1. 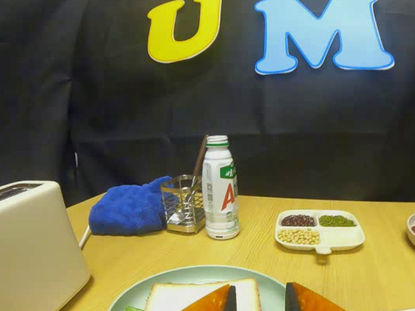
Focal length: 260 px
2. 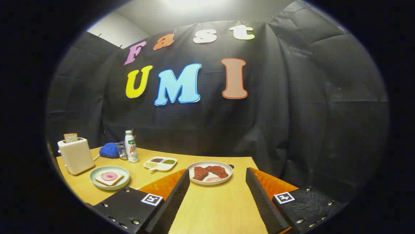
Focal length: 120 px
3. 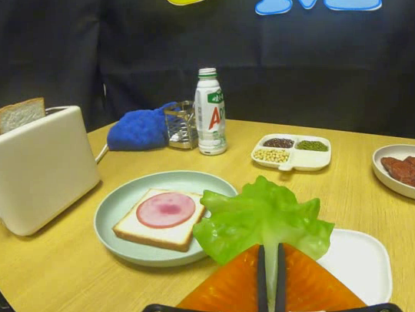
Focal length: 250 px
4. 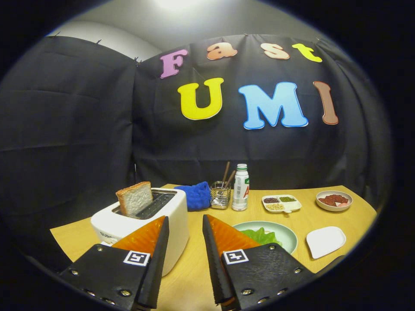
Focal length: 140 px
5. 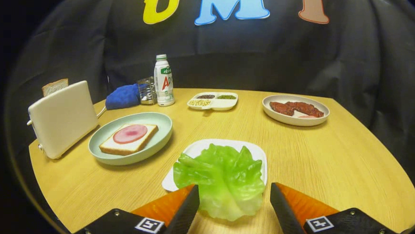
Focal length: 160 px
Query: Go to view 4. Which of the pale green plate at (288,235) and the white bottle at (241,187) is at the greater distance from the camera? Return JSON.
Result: {"answer": "white bottle"}
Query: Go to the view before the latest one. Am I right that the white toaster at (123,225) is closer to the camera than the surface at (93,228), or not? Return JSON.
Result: {"answer": true}
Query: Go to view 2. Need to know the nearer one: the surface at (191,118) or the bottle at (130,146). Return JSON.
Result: {"answer": "bottle at (130,146)"}
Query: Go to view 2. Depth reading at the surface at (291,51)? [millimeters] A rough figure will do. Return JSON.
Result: {"answer_mm": 522}
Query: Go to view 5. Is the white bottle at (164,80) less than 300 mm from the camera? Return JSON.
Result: {"answer": false}
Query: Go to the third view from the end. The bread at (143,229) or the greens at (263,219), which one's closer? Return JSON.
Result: {"answer": "greens"}
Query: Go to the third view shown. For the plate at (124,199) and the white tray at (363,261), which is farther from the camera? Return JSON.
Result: {"answer": "plate"}
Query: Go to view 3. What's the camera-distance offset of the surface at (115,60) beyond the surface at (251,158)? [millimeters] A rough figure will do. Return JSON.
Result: {"answer_mm": 503}
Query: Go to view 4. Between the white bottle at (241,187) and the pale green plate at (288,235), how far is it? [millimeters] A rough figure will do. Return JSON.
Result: {"answer_mm": 271}
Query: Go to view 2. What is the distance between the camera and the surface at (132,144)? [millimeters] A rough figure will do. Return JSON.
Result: {"answer_mm": 532}
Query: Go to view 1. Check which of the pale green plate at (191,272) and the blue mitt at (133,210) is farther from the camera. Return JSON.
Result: {"answer": "blue mitt"}
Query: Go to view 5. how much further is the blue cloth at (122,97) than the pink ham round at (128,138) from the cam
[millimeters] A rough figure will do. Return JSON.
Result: {"answer_mm": 263}
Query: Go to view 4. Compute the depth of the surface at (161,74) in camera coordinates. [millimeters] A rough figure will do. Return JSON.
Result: {"answer_mm": 915}
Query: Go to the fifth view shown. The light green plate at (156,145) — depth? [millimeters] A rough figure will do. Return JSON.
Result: {"answer_mm": 266}
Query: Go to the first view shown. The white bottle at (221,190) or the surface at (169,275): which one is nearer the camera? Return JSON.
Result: {"answer": "surface at (169,275)"}
